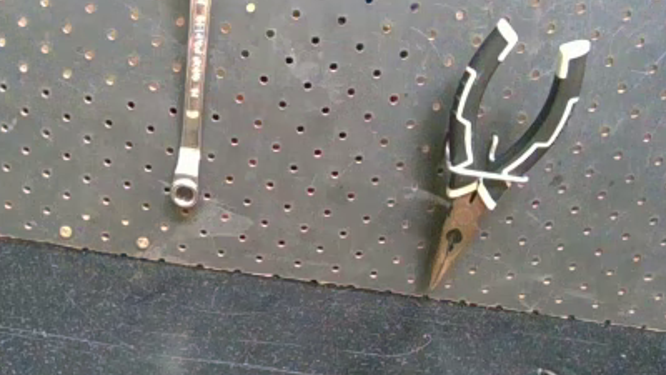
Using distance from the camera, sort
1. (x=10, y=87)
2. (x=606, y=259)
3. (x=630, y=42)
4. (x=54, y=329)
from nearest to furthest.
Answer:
(x=54, y=329)
(x=10, y=87)
(x=630, y=42)
(x=606, y=259)

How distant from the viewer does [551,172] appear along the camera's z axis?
355 millimetres

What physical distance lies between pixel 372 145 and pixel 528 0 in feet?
0.380

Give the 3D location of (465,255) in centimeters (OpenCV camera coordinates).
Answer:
(8.6, 4.6, 37.2)

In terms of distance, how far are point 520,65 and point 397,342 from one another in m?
0.178

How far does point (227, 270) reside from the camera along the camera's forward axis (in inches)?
14.29

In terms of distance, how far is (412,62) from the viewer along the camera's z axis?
324mm

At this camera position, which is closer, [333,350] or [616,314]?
[333,350]

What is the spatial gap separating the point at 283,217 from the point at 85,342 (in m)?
0.143

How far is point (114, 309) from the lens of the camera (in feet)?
1.011

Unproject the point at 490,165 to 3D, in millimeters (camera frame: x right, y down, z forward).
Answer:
(88, -12, 321)

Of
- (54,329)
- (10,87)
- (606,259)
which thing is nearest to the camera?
(54,329)

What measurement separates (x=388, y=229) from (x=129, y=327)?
0.572ft

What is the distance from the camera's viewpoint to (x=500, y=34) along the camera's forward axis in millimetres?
287

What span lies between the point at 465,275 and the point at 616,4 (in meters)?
0.182

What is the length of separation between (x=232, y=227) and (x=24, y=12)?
17.9 centimetres

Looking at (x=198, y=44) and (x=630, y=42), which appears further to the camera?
(x=630, y=42)

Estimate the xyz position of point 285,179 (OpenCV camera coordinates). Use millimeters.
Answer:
(-31, -5, 343)

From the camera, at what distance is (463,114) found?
30.8 centimetres

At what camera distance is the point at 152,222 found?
347 millimetres

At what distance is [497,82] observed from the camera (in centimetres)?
33.2

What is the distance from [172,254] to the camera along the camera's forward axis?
35.6 centimetres

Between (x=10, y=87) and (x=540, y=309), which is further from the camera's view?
(x=540, y=309)
